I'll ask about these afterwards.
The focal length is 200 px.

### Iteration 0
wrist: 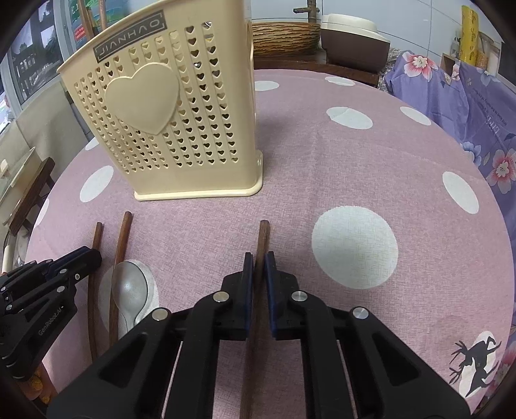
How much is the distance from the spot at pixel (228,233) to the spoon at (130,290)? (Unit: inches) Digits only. 3.4
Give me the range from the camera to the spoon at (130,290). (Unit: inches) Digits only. 4.3
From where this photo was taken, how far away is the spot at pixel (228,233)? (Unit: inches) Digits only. 5.7

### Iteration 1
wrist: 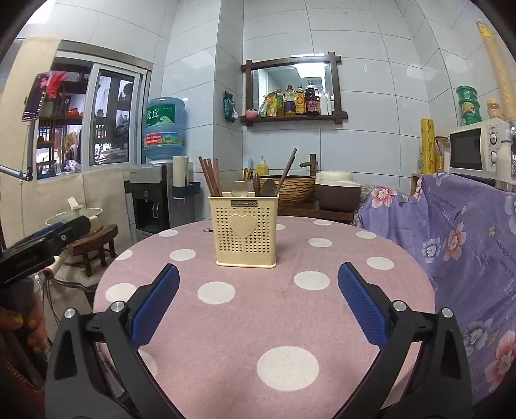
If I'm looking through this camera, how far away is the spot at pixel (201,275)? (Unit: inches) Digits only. 14.9
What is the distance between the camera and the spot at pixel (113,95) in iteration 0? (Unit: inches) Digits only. 3.4
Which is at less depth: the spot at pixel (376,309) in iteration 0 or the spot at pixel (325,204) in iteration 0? spot at pixel (376,309) in iteration 0
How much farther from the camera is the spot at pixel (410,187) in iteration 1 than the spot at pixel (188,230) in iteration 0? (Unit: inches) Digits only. 37.5
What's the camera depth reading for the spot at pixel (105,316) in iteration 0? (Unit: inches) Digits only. 4.1
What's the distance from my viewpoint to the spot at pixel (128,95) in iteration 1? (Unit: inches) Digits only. 39.6
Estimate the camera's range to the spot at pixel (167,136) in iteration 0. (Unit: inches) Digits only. 4.7
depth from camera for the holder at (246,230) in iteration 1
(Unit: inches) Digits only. 15.7
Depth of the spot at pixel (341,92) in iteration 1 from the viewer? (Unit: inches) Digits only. 45.0
